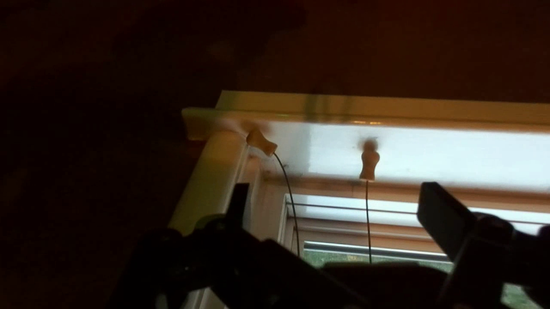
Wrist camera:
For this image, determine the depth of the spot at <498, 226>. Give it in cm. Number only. 11.4
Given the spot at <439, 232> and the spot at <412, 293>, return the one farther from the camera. spot at <439, 232>
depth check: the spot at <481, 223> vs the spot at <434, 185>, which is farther spot at <434, 185>
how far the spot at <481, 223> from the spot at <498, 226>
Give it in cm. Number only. 0.6
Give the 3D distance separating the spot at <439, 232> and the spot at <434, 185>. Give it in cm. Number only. 2.4
